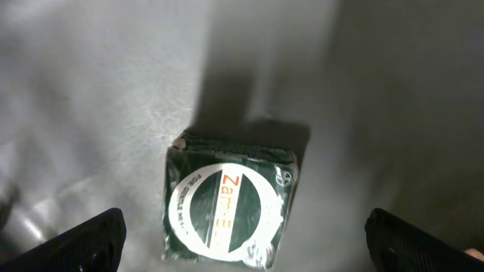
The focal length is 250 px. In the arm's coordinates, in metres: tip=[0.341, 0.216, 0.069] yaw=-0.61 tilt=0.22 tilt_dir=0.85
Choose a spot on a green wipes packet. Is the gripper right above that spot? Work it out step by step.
Green wipes packet: pixel (231, 180)
Spot straight below the gripper: (240, 196)
Error right in the picture ≈ -0.005 m
Error up in the picture ≈ 0.007 m
Picture right, in the arm's axes = (cos(yaw), sin(yaw)) = (cos(-0.61), sin(-0.61)) = (0.820, -0.573)
Picture up, in the arm's axes = (-sin(yaw), cos(yaw)) = (0.573, 0.820)
Move = error right · picture right + error up · picture up = -0.005 · (0.820, -0.573) + 0.007 · (0.573, 0.820) = (0.000, 0.009) m
Goal = tip + move = (0.341, 0.216) + (0.000, 0.009) = (0.341, 0.225) m
Length of the move = √(0.000² + 0.009²) = 0.009 m
Lined up (within 0.02 m)? 0.009 < 0.02, so yes
